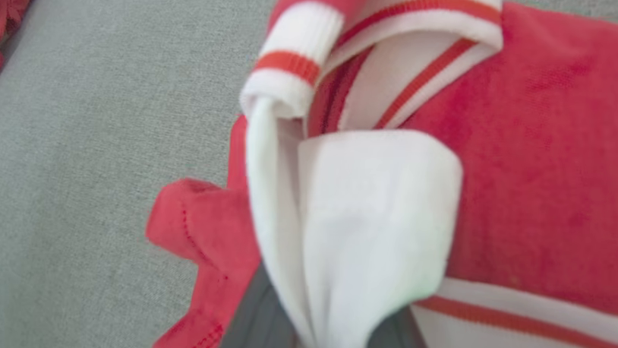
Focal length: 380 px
**Question:** Work out how much farther the point at (86, 77) lies from the camera than the point at (124, 131) does. In centimeters, please. Round it.
**Answer:** Depth difference is 4 cm.

**Question:** Which of these is closer to the viewer: the point at (110, 218) or the point at (117, 29)?
**Answer:** That would be the point at (110, 218).

**Question:** Distance of the point at (233, 87) from the lens (centimeters)? Round it.
**Answer:** I'd say 19 cm.

**Question:** Estimate how far from the lens the point at (212, 172) is. In centimeters, please. Round it.
**Answer:** I'd estimate 18 cm.

**Question:** Give the depth of the point at (33, 57) relative to the camera. In centimeters, please. Round it.
**Answer:** Around 32 cm.

